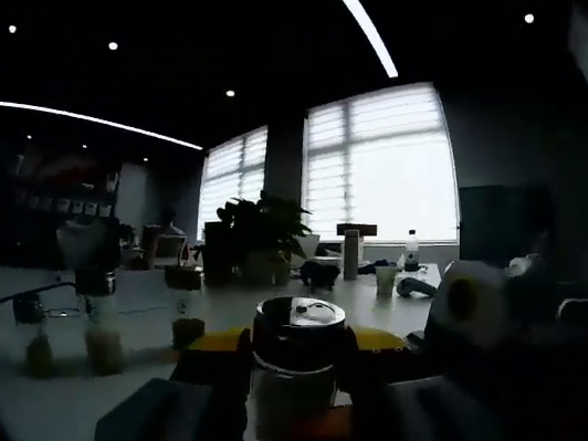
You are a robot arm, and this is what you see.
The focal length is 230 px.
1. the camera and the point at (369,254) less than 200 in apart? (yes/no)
Yes
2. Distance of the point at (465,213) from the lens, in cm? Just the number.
144.8
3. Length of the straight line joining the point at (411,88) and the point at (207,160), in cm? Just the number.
368.2
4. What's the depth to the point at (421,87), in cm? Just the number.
199.8
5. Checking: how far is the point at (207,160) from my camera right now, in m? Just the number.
4.188
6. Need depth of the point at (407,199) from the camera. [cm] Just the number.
205.4
